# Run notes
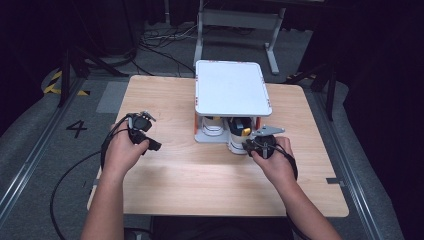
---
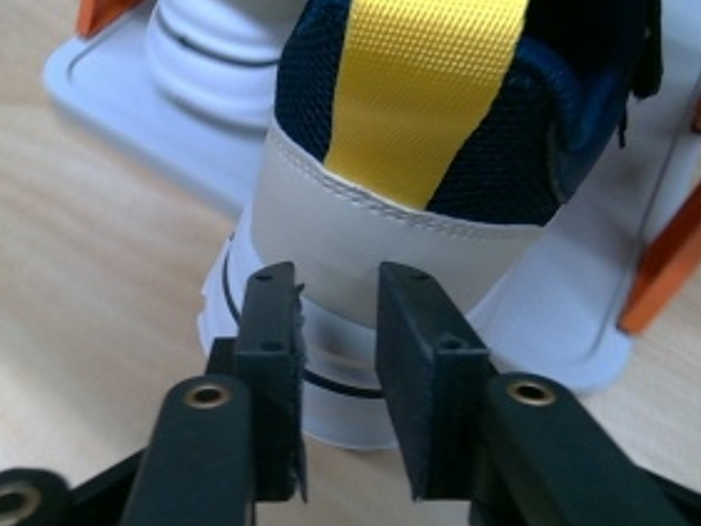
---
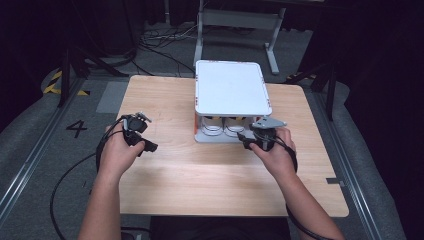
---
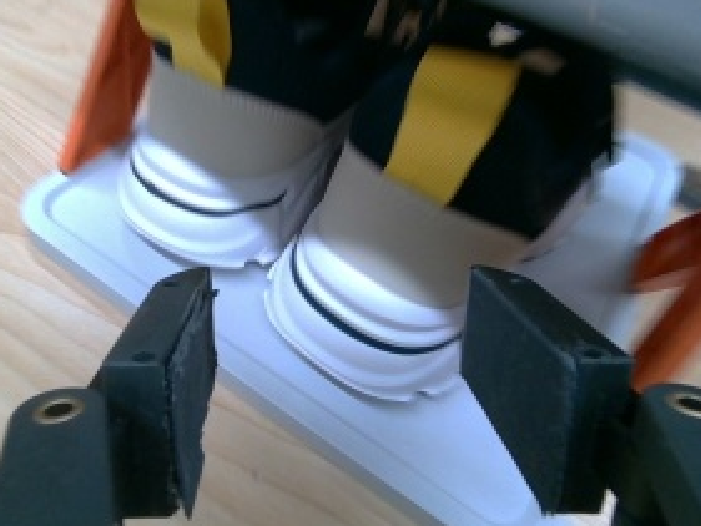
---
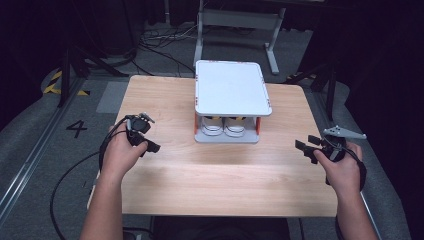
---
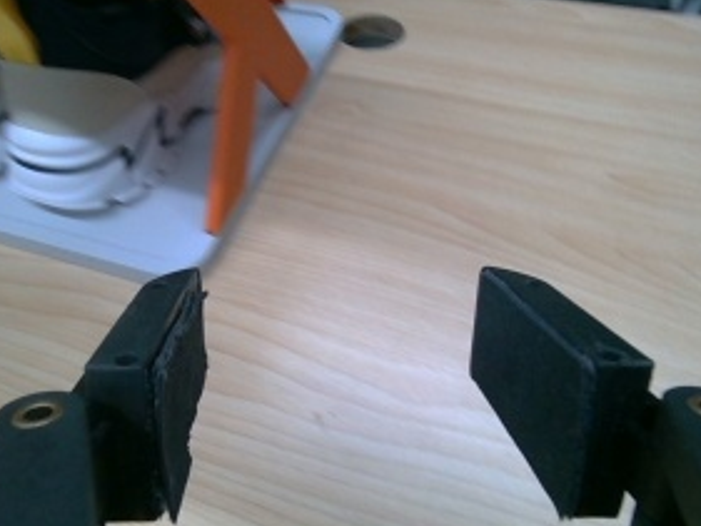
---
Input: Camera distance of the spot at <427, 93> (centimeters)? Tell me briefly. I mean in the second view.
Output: Somewhere near 8.4cm.
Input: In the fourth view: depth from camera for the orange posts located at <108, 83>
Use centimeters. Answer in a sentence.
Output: The depth is 22.5cm.
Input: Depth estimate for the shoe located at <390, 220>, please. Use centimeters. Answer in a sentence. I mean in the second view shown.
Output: It's about 9.7cm away.
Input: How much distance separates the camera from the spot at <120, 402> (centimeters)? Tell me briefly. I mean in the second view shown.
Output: Looks like 15.8cm.
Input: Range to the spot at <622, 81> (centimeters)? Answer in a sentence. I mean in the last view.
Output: I'd estimate 36.7cm.
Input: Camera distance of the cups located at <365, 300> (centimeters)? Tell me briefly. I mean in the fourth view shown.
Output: 17.6cm.
